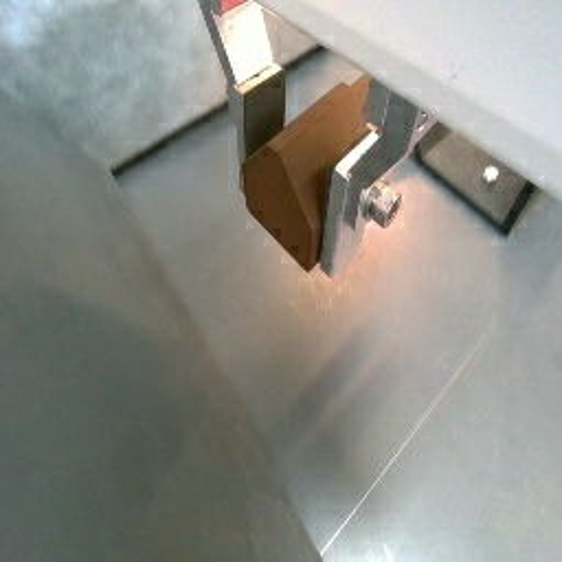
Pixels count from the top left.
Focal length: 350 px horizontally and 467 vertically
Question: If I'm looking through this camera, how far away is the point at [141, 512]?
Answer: approx. 11.2 cm

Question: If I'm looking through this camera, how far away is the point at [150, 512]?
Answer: approx. 11.5 cm

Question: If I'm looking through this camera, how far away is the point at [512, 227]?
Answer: approx. 24.0 cm

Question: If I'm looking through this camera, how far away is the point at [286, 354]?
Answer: approx. 20.9 cm

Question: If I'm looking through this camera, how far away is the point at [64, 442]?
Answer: approx. 11.0 cm

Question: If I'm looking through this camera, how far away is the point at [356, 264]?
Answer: approx. 23.8 cm

